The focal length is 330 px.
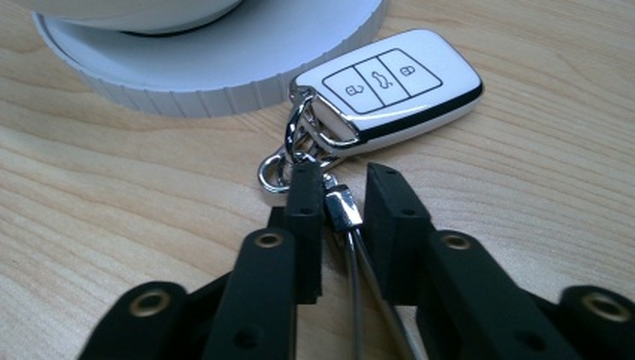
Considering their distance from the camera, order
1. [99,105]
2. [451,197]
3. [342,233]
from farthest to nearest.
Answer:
[99,105], [451,197], [342,233]

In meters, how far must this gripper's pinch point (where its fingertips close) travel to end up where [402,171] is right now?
0.026

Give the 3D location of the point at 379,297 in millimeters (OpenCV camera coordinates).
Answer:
(17, 32, 89)

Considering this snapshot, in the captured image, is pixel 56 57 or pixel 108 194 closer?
pixel 108 194

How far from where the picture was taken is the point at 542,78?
0.136 metres

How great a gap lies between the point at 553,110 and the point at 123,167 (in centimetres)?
17.0

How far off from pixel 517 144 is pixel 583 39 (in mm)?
70

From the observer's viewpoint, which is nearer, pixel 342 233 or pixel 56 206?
pixel 342 233

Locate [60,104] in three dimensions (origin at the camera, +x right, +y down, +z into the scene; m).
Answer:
(-0.108, -0.032, 0.136)

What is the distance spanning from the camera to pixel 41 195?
118 millimetres

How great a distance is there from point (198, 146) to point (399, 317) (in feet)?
0.304

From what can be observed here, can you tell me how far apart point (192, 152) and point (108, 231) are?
0.130 feet

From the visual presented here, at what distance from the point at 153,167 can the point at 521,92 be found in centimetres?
15.0

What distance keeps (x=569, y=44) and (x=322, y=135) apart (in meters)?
0.129

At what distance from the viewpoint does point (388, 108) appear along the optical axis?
0.111 m

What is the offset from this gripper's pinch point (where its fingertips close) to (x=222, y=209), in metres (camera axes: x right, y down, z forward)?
(-0.042, 0.002, 0.002)

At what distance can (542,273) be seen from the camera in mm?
102

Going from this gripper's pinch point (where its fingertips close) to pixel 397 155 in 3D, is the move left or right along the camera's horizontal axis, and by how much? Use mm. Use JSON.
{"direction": "right", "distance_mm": 21}

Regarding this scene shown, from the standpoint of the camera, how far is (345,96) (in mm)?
112

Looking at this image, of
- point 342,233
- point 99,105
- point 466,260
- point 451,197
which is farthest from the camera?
point 99,105

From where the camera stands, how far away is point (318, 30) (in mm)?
131

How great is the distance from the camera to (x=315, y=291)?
0.253 ft

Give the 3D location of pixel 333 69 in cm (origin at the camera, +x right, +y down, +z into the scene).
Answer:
(0.6, -4.0, 11.7)

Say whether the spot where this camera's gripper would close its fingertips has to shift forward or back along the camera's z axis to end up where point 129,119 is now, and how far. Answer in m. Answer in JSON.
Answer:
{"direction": "forward", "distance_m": 0.020}

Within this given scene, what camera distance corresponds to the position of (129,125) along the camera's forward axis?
131 mm

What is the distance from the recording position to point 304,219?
7.2 cm
